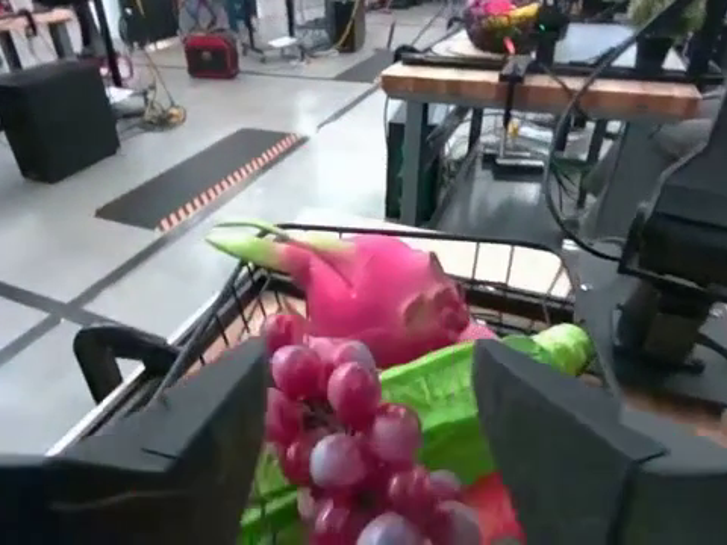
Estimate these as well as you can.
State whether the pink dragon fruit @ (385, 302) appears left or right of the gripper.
Going by the photo, right.
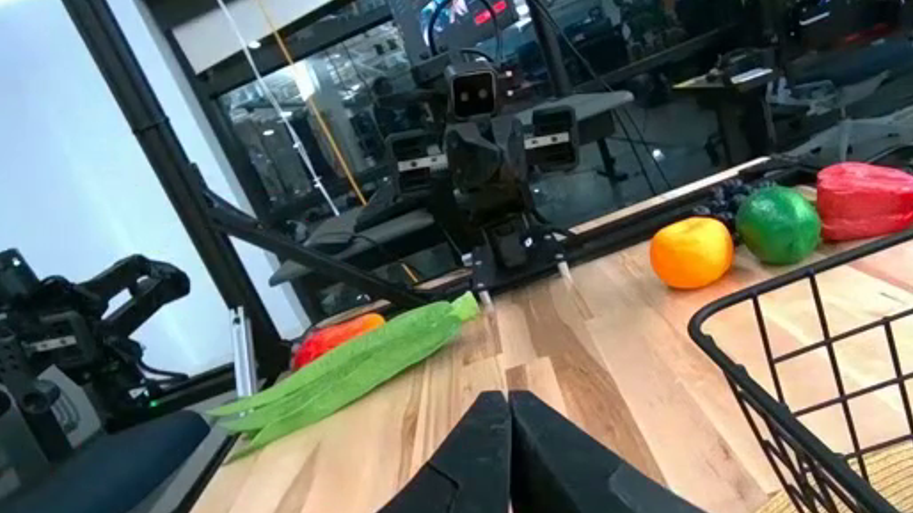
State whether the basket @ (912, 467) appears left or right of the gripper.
Going by the photo, right.
